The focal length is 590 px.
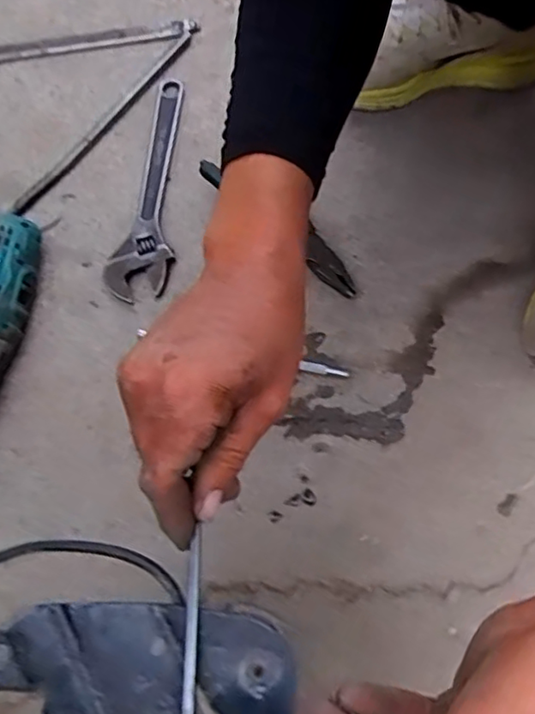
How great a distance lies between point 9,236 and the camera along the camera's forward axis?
0.54 meters

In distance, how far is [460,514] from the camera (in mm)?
504

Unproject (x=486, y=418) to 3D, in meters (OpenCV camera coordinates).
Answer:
(0.204, 0.056, 0.527)

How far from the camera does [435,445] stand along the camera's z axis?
20.52 inches

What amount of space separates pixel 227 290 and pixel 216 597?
0.31m

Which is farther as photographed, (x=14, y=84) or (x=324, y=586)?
(x=14, y=84)

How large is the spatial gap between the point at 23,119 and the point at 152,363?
47.9 centimetres

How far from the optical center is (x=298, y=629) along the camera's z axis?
48.9 cm

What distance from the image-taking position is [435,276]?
559 millimetres

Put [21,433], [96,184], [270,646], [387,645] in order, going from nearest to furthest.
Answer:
1. [270,646]
2. [387,645]
3. [21,433]
4. [96,184]

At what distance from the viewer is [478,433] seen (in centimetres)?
52.4

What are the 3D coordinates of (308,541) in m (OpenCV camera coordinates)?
(0.037, 0.155, 0.509)

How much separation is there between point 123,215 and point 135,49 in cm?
19.2

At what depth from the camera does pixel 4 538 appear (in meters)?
0.52

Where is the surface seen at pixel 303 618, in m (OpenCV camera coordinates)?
(0.032, 0.211, 0.492)

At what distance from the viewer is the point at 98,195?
23.48 inches

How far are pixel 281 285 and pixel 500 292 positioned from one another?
1.137 ft

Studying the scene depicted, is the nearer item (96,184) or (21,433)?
(21,433)

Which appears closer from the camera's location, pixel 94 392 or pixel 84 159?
pixel 94 392

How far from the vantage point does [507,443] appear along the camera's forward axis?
52.0 centimetres

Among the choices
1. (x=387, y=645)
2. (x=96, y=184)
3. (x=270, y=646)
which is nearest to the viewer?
(x=270, y=646)

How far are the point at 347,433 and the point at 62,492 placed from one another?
0.25m

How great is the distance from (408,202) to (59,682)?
0.49 meters
